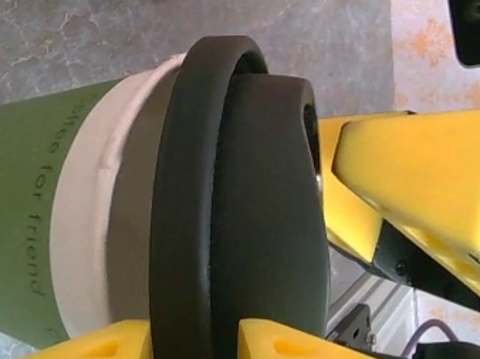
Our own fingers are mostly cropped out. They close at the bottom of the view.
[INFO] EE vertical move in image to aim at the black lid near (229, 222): up
